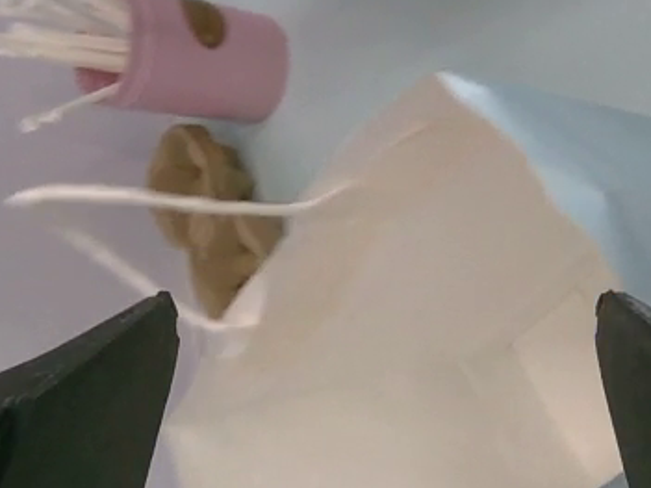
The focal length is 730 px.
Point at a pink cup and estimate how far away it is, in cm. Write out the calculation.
Location: (230, 80)
Edge pixels: (173, 113), (198, 3)
Apparent span = sqrt((198 - 173)^2 + (113 - 3)^2) = 113 px
Actual span: about 9.6 cm
Depth = focal length * actual span / apparent span = 730 * 9.6 / 113 = 62.0 cm
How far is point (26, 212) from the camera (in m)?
0.708
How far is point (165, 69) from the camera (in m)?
0.590
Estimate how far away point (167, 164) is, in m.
0.711
